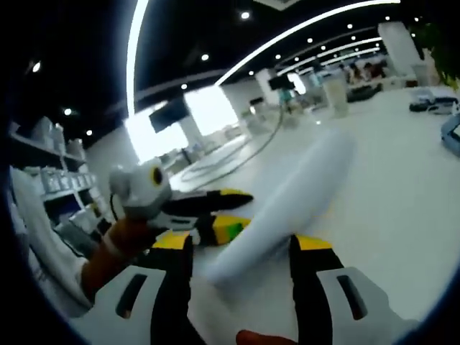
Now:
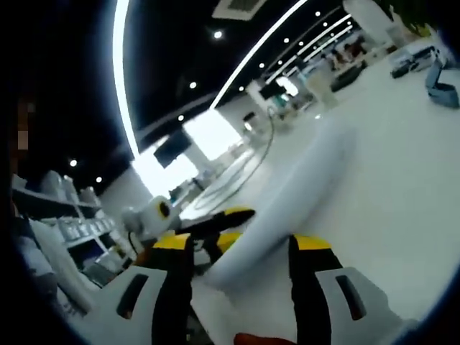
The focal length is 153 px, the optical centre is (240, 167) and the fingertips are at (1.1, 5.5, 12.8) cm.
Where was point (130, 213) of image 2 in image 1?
[119, 173]
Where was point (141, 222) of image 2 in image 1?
[129, 185]
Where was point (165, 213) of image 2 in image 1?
[158, 181]
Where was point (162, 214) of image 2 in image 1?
[154, 181]
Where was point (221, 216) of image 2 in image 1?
[215, 195]
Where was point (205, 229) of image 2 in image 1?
[196, 206]
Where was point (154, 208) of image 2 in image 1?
[147, 173]
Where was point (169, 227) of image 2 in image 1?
[160, 197]
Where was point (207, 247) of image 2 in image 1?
[199, 227]
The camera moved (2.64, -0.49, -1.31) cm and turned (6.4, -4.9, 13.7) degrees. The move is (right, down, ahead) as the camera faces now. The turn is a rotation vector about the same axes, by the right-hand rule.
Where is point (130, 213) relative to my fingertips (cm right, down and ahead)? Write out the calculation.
Match in image 1: (119, 173)
Lens distortion: too large to triangulate
Depth by eye ≈ 17.4 cm
Right of the camera ≈ -16.0 cm
Down from the camera ≈ 6.7 cm
Offset = (right, down, depth) − fingertips = (-16.0, 6.7, 17.4) − (1.1, 5.5, 12.8) = (-17.1, 1.2, 4.6) cm
If I closed now, would that point be between the fingertips? no
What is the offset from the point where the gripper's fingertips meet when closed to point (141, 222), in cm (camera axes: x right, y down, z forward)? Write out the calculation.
Match in image 1: (129, 185)
Lens distortion: too large to triangulate
Depth by eye ≈ 17.8 cm
Right of the camera ≈ -14.4 cm
Down from the camera ≈ 8.0 cm
Offset = (right, down, depth) − fingertips = (-14.4, 8.0, 17.8) − (1.1, 5.5, 12.8) = (-15.5, 2.5, 5.0) cm
If I closed now, would that point be between the fingertips? no
